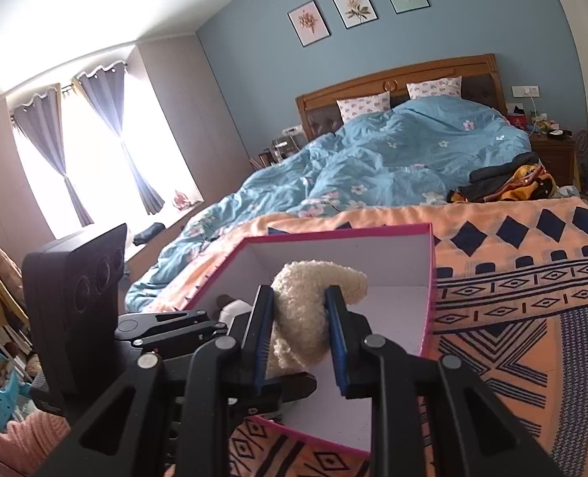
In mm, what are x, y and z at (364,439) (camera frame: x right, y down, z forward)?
(69, 200, 190)

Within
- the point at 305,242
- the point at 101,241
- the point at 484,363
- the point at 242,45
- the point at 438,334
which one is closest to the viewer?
the point at 101,241

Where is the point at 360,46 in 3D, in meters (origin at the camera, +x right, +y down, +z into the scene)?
(0.533, -1.538, 1.597)

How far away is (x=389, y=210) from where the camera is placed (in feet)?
1.649

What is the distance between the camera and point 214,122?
8.371 feet

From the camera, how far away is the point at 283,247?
389 millimetres

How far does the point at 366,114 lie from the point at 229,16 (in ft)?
6.320

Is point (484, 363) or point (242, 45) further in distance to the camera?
point (242, 45)

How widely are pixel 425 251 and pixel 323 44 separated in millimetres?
2213

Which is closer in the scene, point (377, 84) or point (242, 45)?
point (377, 84)

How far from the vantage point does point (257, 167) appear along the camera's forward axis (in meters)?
2.896

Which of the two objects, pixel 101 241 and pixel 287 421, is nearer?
pixel 101 241

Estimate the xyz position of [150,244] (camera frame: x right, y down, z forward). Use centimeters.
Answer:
(-129.0, 6.8, 207.4)

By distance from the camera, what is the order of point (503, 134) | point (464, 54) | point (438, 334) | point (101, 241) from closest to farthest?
point (101, 241) < point (438, 334) < point (503, 134) < point (464, 54)

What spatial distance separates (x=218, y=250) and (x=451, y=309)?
587mm

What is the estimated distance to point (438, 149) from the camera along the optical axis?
109.3 centimetres

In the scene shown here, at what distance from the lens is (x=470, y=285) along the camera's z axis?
0.280 m

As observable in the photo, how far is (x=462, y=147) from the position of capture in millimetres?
993

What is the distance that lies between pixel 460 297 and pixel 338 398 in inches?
7.70

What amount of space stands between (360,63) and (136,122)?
219.9 cm

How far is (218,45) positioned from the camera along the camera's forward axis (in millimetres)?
2200

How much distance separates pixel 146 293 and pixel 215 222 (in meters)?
0.494

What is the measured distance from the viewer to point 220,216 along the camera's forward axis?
50.56 inches
